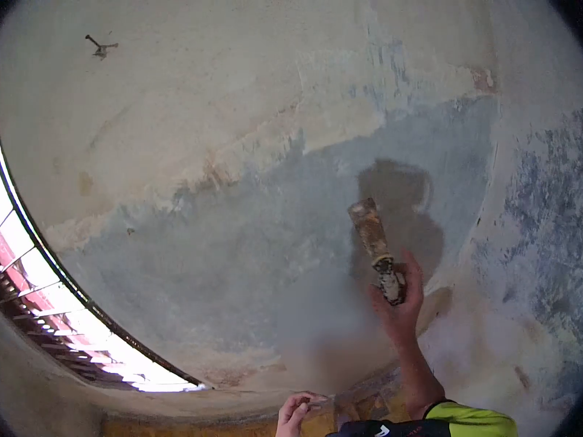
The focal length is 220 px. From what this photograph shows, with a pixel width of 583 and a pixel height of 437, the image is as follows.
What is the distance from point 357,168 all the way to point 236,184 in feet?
0.556

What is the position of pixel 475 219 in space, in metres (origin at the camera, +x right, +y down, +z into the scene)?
(0.536, 0.002, 0.486)

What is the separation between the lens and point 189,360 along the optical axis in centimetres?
49.4

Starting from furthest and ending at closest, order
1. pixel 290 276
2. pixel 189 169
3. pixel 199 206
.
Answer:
pixel 290 276 > pixel 199 206 > pixel 189 169

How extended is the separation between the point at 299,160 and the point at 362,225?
0.390 feet

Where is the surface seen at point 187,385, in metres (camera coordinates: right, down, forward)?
(-0.430, 0.706, 0.670)

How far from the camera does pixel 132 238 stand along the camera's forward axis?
0.263 m

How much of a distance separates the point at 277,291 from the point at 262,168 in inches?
9.44

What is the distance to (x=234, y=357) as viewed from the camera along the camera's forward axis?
525 millimetres

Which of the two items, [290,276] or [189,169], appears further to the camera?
[290,276]

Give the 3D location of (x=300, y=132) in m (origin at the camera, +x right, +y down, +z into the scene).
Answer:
(0.011, -0.104, 0.257)

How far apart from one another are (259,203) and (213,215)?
64mm

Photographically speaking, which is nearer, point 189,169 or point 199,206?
point 189,169

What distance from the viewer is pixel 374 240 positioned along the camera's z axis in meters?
0.292

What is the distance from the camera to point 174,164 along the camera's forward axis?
0.767 ft

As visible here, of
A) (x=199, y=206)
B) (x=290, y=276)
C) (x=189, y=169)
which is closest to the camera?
(x=189, y=169)

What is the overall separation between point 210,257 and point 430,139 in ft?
1.325

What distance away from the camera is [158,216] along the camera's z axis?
259 millimetres

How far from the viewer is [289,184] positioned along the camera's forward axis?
29.1cm

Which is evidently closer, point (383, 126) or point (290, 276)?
point (383, 126)

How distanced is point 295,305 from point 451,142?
0.455 meters

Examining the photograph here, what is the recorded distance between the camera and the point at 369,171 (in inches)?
12.31

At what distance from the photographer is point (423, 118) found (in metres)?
0.284
